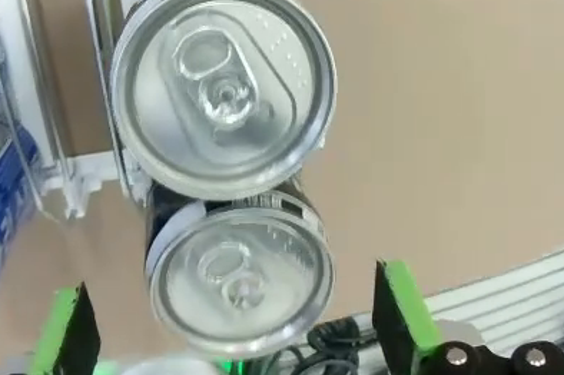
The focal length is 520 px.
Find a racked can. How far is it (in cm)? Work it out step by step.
Pixel: (241, 269)
Edge pixels: (146, 273), (332, 267)
Span in pixels = sqrt((332 - 146)^2 + (273 - 267)^2) = 186 px
True span: about 5.3 cm
Distance from the camera = focal length * true span / span in pixels = 520 * 5.3 / 186 = 14.8 cm
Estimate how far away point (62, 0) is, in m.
0.24
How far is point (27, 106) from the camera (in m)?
0.26
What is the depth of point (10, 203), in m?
0.21
